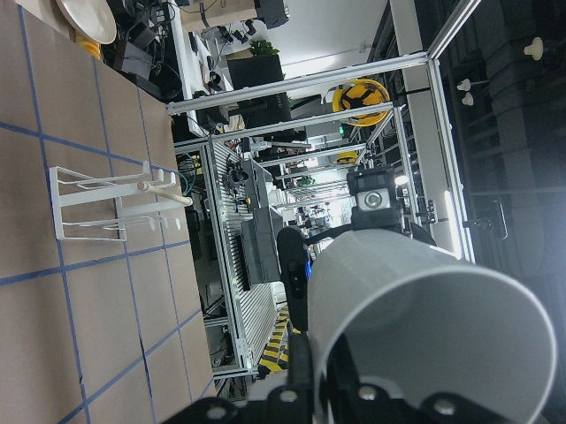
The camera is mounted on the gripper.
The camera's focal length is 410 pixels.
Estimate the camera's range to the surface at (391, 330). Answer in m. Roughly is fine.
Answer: Its depth is about 0.23m.
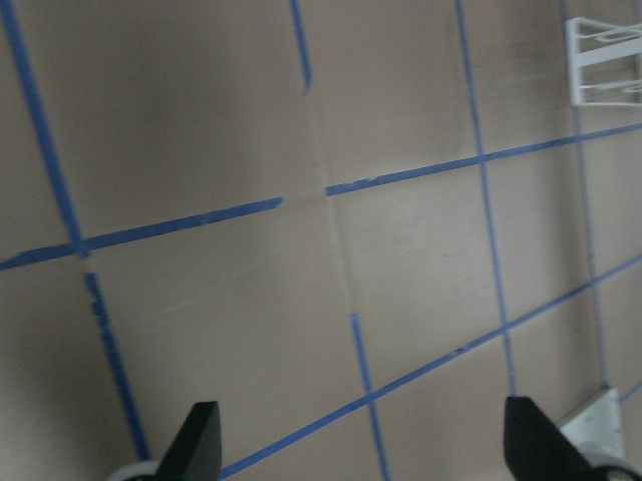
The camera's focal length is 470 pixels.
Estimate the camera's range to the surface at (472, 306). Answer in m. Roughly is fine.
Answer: Its depth is about 0.62m.
